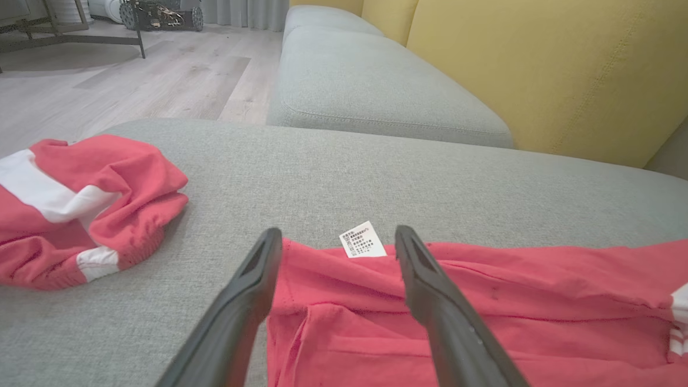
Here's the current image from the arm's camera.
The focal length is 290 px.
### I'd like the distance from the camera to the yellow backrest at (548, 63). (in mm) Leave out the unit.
655

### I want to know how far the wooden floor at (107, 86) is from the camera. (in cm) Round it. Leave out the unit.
138

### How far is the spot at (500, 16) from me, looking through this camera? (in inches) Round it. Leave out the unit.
33

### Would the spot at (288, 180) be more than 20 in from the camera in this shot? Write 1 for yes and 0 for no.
0

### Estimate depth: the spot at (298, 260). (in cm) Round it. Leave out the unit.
17

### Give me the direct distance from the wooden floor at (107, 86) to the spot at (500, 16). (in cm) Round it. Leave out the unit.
170

